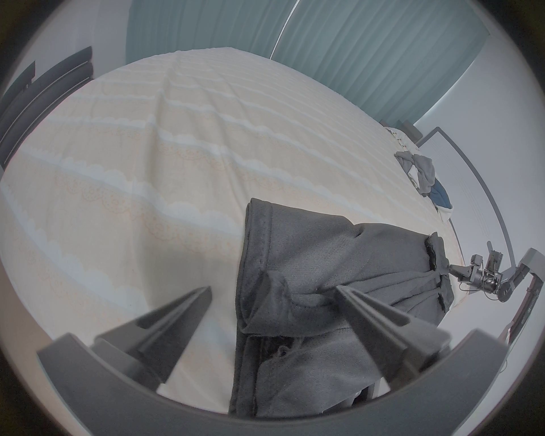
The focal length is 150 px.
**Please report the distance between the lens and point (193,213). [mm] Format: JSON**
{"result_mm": 103}

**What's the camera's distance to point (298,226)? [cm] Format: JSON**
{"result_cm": 12.9}

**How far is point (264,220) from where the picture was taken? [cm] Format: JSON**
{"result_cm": 11.6}

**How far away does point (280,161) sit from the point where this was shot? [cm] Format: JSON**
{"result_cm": 16.8}

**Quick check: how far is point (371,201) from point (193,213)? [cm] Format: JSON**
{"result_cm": 24.9}

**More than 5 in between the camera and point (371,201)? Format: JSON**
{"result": true}

